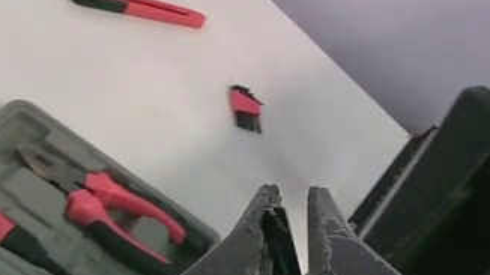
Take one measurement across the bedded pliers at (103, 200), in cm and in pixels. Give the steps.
True span ≈ 4.5 cm
Edges: (84, 231), (116, 182)
Apparent span = √((116 − 84)² + (231 − 182)²) = 59 px
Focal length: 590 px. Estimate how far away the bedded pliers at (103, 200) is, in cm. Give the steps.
Distance from the camera = focal length × true span ÷ apparent span = 590 × 4.5 ÷ 59 = 45.0 cm
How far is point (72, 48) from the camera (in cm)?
55.3
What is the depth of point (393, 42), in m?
0.842
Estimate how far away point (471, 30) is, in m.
0.790
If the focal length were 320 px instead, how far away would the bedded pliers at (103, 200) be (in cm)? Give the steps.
Distance from the camera = focal length × true span ÷ apparent span = 320 × 4.5 ÷ 59 = 24.4 cm
